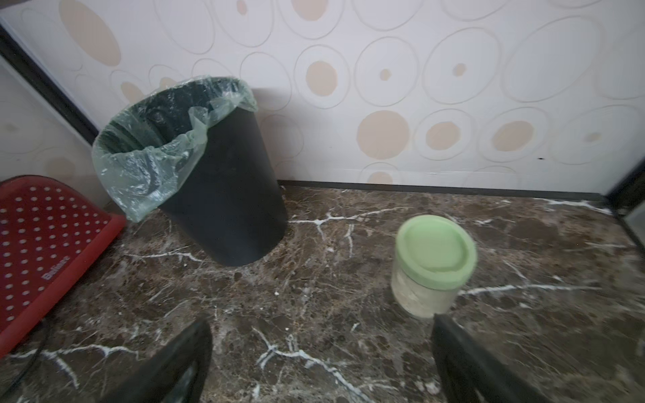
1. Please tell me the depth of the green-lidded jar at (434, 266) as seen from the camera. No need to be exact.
About 24 cm from the camera.
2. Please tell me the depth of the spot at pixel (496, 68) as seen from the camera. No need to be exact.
About 34 cm from the camera.
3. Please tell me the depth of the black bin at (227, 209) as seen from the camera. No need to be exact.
About 33 cm from the camera.
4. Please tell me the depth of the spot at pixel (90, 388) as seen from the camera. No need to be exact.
About 33 cm from the camera.
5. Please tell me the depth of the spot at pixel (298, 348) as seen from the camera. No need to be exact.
About 32 cm from the camera.
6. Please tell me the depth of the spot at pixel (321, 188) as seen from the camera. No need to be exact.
About 53 cm from the camera.
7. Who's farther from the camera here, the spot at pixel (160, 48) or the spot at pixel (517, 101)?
The spot at pixel (160, 48), it's more distant.
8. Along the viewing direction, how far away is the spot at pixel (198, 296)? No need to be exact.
Close to 40 cm.
